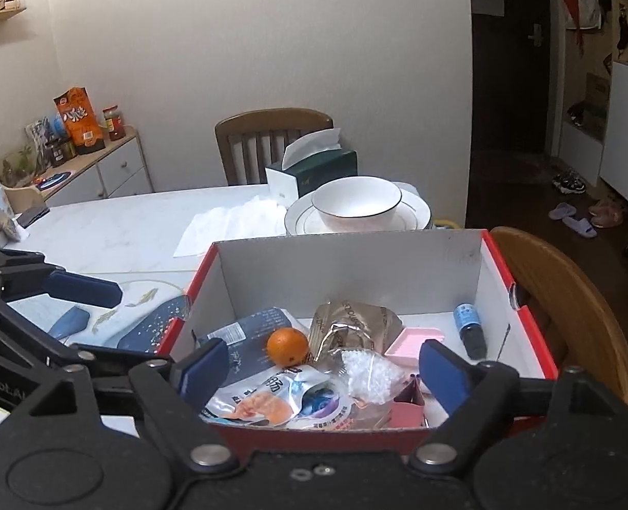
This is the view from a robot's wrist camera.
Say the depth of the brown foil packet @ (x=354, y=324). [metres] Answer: About 0.344m.
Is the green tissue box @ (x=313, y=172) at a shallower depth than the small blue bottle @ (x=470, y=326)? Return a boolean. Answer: False
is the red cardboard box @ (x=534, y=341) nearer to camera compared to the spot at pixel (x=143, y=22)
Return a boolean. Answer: True
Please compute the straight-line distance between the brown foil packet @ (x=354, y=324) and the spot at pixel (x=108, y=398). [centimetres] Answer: About 28.3cm.
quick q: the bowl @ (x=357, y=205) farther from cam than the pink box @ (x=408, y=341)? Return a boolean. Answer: True
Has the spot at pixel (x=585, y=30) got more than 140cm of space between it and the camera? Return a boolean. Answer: True
